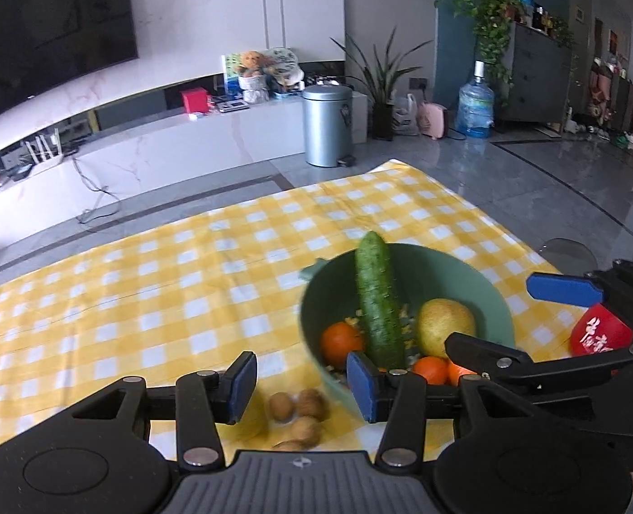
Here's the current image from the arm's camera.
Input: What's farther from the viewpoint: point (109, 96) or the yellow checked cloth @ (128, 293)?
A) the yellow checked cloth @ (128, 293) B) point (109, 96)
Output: B)
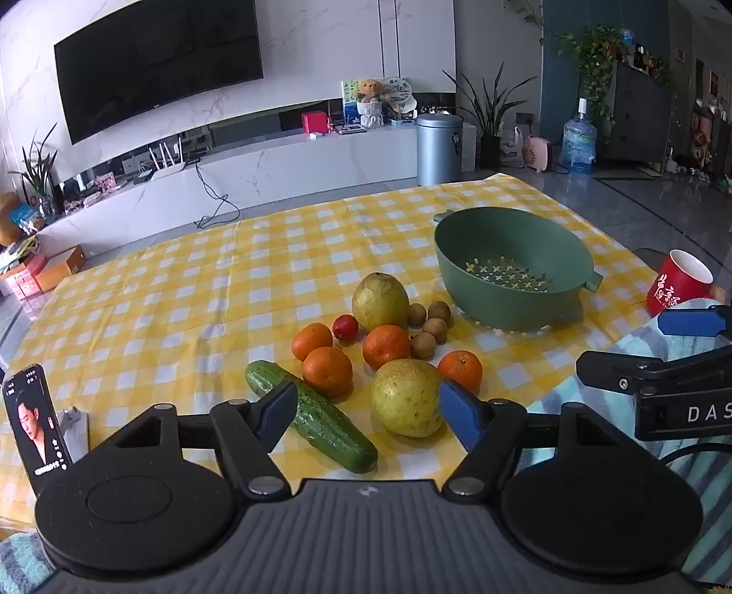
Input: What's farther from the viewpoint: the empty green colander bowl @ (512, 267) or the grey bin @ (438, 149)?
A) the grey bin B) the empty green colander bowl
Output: A)
